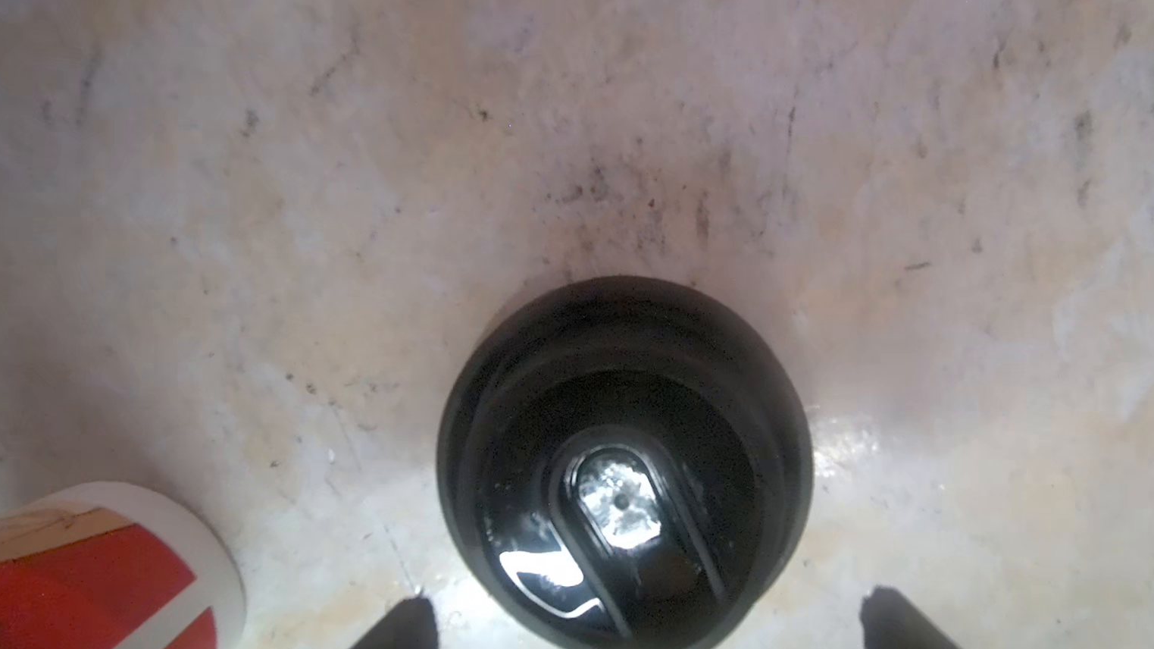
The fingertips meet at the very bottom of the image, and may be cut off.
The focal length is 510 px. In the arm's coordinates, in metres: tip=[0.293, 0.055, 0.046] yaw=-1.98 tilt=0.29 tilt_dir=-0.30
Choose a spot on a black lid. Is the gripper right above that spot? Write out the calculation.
Black lid: at (623, 468)
Going straight down, the gripper lands at: (650, 573)
Offset right in the image ≈ -0.006 m
Offset up in the image ≈ 0.024 m
Image right, in the arm's axes = (cos(yaw), sin(yaw)) = (cos(-1.98), sin(-1.98)) = (-0.398, -0.917)
Image up, in the arm's axes = (-sin(yaw), cos(yaw)) = (0.917, -0.398)
Move = offset right × image right + offset up × image up = -0.006 × (-0.398, -0.917) + 0.024 × (0.917, -0.398) = (0.024, -0.004) m
New position = tip + move = (0.293, 0.055) + (0.024, -0.004) = (0.317, 0.051) m
Length of the move = √(0.024² + (-0.004)²) = 0.024 m
Lined up (within 0.02 m)? 0.024 ≥ 0.02, so no
